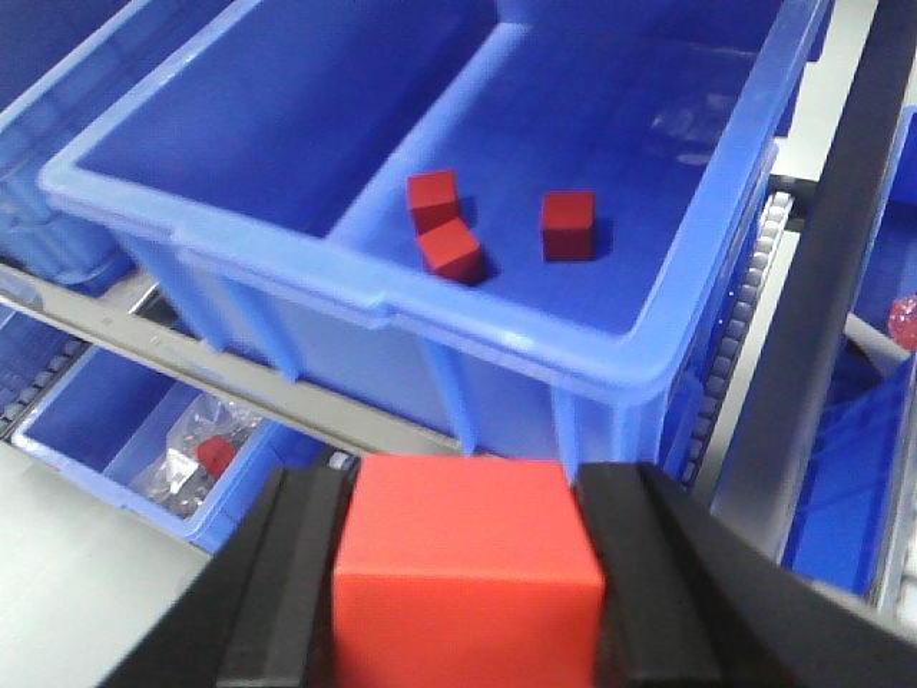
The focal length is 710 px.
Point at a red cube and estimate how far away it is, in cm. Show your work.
Pixel: (466, 581)
Edges: (334, 571), (601, 571)
Size in pixels = 601 - 334 = 267 px
Real size ~ 3.3 cm
Depth = focal length * real size / size in pixels = 710 * 3.3 / 267 = 8.8 cm
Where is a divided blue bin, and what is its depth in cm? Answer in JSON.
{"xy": [358, 294], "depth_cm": 31.2}
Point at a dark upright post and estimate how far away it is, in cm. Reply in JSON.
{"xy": [817, 287], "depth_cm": 45.4}
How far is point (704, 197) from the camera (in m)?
0.305
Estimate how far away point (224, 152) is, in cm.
50.9
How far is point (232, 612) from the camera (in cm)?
7.8
